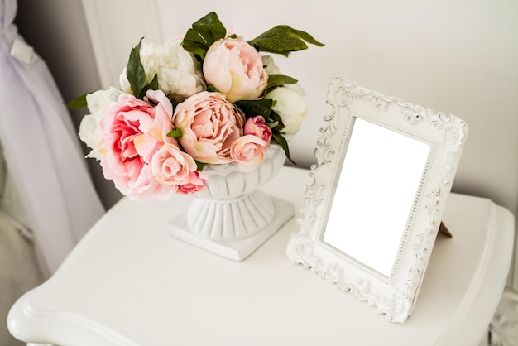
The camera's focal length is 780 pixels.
depth of the vase pedestal base at pixel x=233, y=245 - 1018 millimetres
front-most of the flower bouquet at pixel x=197, y=116, the white ceramic vase at pixel x=234, y=209 - The flower bouquet
estimated depth of the pink rose at pixel x=136, y=143 - 876 millimetres
est. distance the vase pedestal base at pixel x=233, y=245 to the pink rose at pixel x=136, y=143 - 218 millimetres
